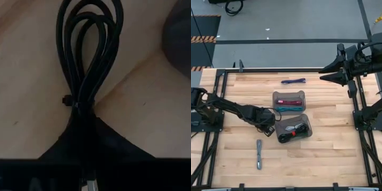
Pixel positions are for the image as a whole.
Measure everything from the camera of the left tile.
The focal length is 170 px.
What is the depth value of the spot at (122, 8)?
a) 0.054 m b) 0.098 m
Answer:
b) 0.098 m
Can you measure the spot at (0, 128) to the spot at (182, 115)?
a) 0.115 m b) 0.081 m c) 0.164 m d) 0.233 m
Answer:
a) 0.115 m
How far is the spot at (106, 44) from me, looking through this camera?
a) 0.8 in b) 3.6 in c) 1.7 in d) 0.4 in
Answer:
b) 3.6 in
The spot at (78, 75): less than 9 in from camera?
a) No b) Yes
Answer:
b) Yes
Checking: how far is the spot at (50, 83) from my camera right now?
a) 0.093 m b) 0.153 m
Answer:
a) 0.093 m
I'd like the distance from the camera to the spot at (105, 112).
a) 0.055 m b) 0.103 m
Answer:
b) 0.103 m
